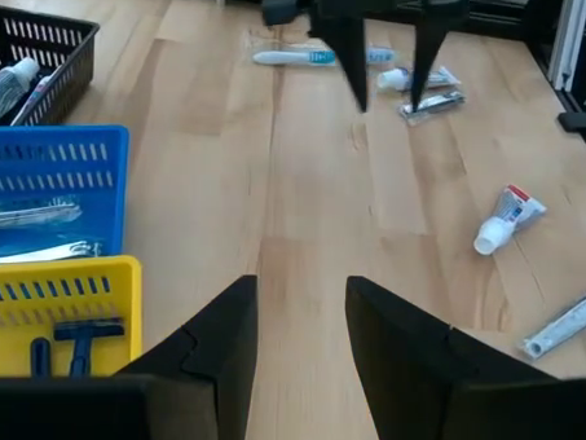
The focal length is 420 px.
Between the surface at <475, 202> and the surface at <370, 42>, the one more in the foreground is the surface at <475, 202>.
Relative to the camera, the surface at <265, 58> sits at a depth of forty-five centimetres.
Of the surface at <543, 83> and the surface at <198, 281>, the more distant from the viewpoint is the surface at <543, 83>.
